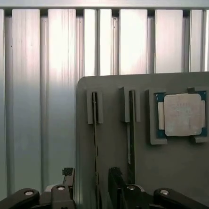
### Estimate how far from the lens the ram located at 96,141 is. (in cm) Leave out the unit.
19.3

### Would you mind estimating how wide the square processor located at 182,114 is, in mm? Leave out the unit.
42

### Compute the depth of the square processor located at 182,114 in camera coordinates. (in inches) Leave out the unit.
7.4

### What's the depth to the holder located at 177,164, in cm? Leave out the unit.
20.1

